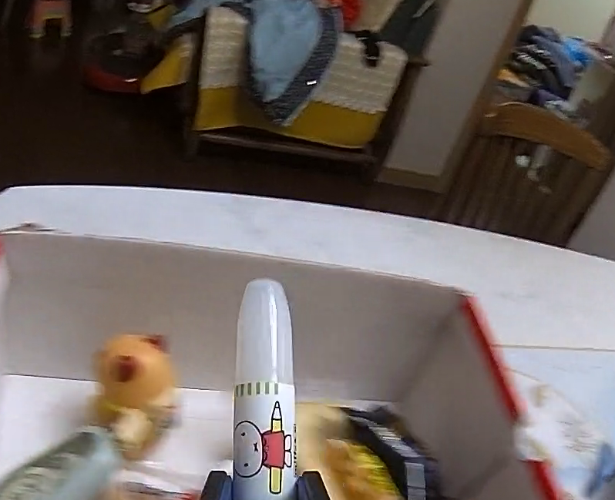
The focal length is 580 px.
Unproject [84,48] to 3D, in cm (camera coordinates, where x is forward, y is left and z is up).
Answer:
(277.4, 114.2, 111.0)

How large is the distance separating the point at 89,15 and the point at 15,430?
11.225ft

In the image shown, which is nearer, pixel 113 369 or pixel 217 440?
pixel 113 369

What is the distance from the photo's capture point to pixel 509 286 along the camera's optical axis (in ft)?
1.988

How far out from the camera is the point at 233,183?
79.19 inches

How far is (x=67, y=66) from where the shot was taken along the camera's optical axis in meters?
2.525

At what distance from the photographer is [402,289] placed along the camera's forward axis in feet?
1.124

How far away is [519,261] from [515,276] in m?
0.041

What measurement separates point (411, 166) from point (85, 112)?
4.462 feet

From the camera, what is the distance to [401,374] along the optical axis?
388 mm

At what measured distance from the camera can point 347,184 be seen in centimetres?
225.1

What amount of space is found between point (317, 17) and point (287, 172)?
621 millimetres

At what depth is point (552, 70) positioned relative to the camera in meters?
3.482

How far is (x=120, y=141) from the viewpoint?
6.767 feet

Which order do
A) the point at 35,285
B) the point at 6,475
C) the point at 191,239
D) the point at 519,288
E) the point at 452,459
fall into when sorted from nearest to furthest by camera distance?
the point at 6,475
the point at 35,285
the point at 452,459
the point at 191,239
the point at 519,288

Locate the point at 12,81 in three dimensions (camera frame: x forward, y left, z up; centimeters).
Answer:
(228.0, 128.7, 80.8)

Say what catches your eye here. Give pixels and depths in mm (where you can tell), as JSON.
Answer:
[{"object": "open white box", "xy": [238, 288]}, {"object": "highlighter pen", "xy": [264, 420], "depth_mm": 149}]

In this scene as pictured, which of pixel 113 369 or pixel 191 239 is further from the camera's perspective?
pixel 191 239
